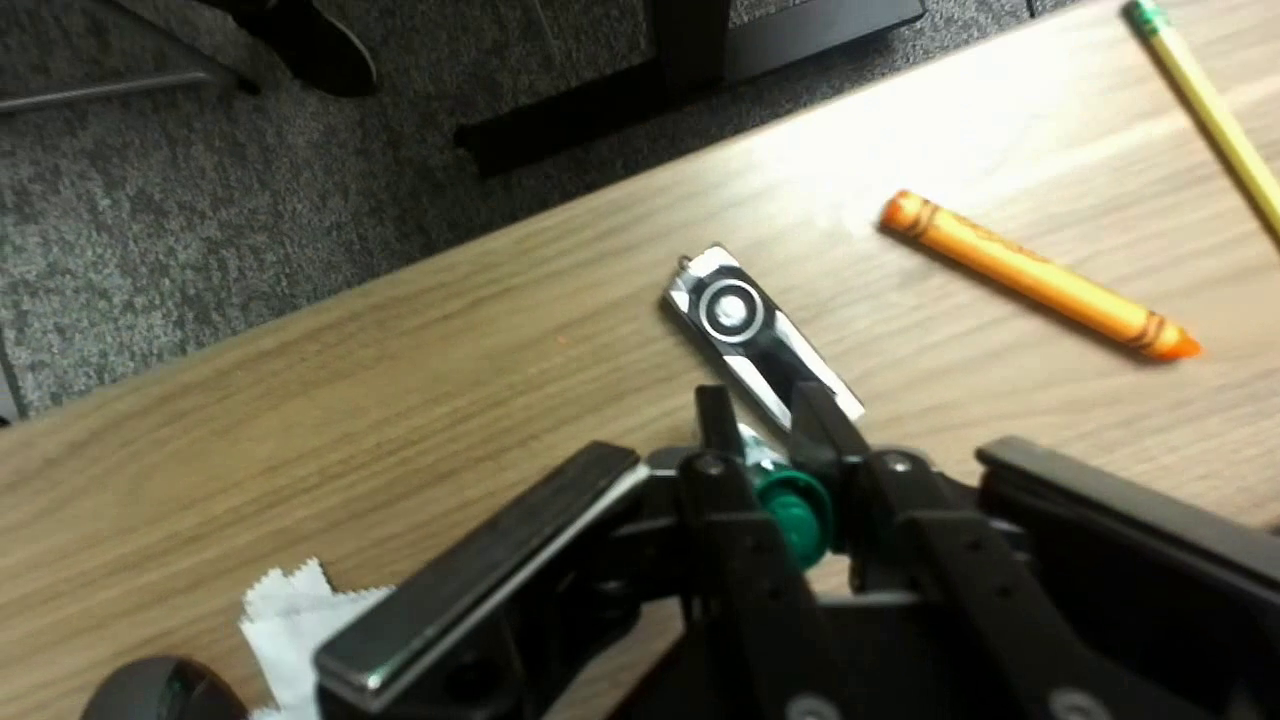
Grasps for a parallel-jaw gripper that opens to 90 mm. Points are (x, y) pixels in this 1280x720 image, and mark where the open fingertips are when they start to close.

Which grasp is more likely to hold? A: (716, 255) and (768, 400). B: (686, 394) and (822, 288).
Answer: B

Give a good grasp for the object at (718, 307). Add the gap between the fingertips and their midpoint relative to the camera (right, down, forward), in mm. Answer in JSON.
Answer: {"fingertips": [[689, 368], [789, 280]], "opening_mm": 51, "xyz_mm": [37, -14, 280]}

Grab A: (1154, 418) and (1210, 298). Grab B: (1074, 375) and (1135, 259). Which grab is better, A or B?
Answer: B

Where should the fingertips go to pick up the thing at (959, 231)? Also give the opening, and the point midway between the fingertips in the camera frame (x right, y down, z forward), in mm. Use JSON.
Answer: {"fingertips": [[1005, 323], [1054, 237]], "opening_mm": 36, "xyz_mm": [143, -30, 271]}

